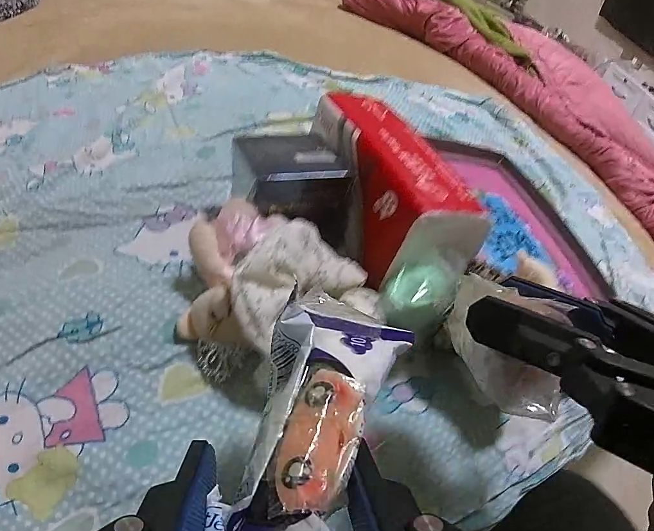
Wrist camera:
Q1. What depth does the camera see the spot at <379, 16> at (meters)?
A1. I'd say 1.060 m.

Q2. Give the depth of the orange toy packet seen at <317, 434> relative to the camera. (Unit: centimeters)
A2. 9.6 cm, roughly.

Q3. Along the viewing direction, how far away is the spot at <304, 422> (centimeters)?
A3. Roughly 9.8 cm from the viewpoint.

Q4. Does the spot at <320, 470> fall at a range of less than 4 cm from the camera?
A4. No.

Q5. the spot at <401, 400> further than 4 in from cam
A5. Yes.

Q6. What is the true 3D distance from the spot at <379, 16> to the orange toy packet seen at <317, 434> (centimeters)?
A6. That's roughly 129.1 cm.

